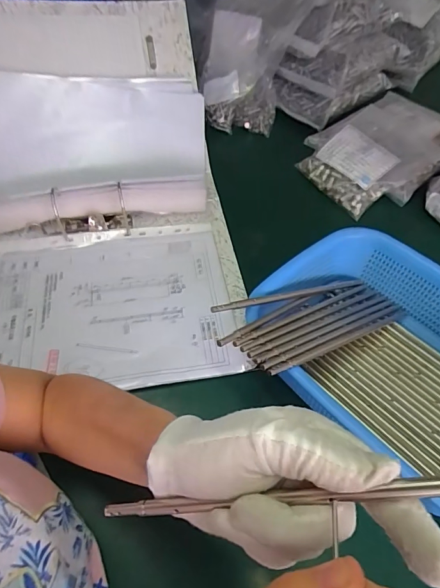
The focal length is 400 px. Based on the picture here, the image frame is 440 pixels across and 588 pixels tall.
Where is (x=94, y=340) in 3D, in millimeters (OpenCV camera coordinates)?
(-139, 53, 435)

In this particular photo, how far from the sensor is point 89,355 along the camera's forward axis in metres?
0.43

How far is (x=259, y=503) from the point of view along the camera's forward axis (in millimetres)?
167

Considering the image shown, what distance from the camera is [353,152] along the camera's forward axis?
0.59 meters

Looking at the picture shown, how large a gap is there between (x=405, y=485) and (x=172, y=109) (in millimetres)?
579

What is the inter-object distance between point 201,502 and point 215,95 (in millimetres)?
642

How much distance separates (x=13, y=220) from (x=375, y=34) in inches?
24.17

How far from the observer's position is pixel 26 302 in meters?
0.46

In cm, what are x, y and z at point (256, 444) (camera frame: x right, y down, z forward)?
(1.6, 6.5, 16.5)

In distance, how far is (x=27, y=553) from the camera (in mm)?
217

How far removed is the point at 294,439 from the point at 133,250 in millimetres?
401

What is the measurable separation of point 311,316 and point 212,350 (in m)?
0.11

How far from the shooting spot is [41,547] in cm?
22.5

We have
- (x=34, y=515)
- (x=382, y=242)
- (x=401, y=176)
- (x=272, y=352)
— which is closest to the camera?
(x=34, y=515)

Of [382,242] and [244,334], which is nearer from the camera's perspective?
[244,334]

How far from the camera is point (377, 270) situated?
469mm

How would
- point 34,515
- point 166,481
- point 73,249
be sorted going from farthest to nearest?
point 73,249
point 34,515
point 166,481

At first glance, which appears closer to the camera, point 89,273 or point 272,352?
point 272,352

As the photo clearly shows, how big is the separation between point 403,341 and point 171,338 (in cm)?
25.9

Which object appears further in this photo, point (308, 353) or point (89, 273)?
point (89, 273)

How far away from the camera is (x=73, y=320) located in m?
0.45

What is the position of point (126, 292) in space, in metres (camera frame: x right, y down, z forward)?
(-0.113, 0.000, 0.479)

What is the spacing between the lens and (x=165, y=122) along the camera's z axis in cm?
60.2
